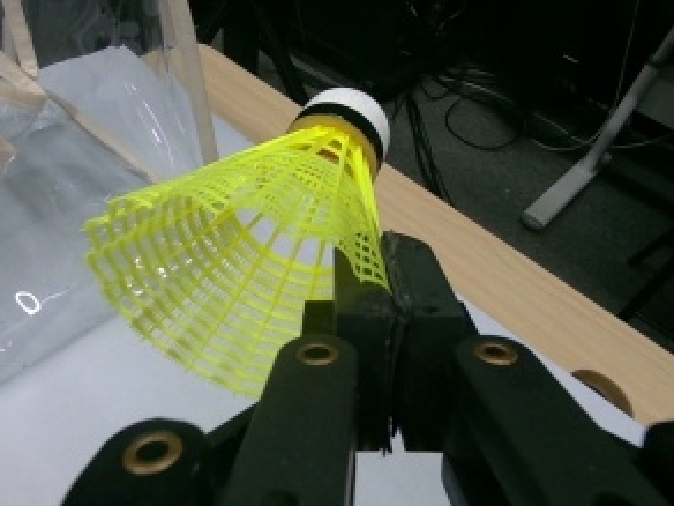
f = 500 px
does the surface at (229, 1) exceed 80 centimetres in distance from the camera Yep
The surface at (418, 412) or the surface at (520, 410), which one's closer? The surface at (520, 410)
Roughly how far is the surface at (418, 412) from the surface at (520, 410) in the actual scene, in cm? 2.4 centimetres
The surface at (68, 250) vs the surface at (652, 153): is the first one nearer the camera? Yep
